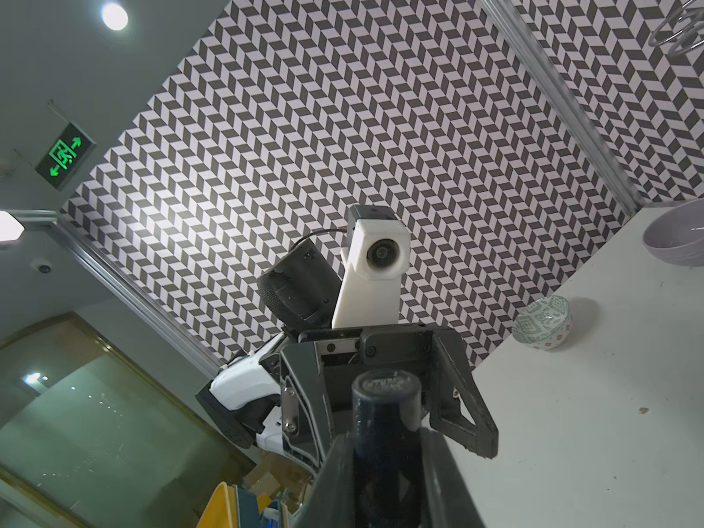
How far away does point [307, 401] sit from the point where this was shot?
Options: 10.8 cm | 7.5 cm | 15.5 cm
15.5 cm
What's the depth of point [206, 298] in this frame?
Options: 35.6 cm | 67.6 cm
67.6 cm
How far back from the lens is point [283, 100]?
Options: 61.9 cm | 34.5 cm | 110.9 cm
61.9 cm
